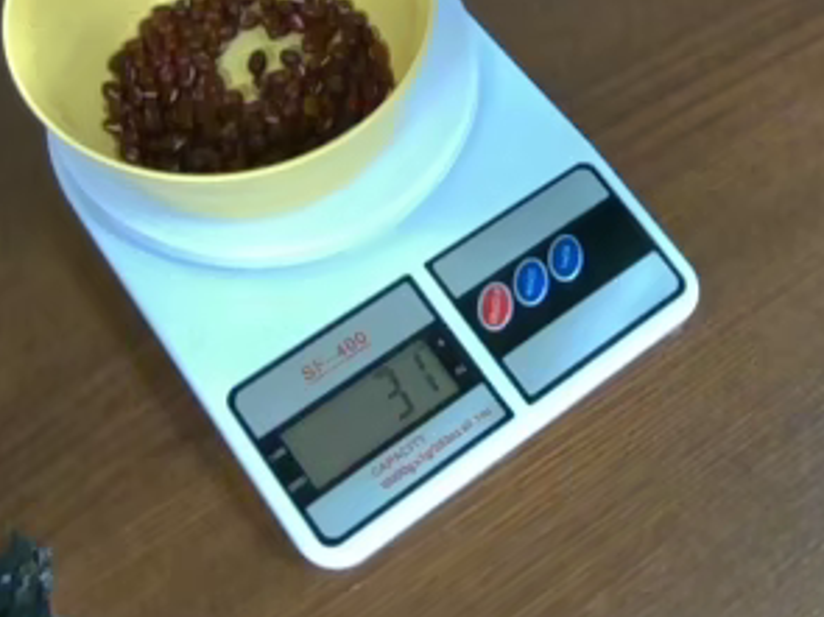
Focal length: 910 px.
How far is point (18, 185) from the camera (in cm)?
32.2
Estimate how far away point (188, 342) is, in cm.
27.6
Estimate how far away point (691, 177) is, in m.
0.34
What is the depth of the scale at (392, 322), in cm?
29.9
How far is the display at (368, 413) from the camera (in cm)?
27.3
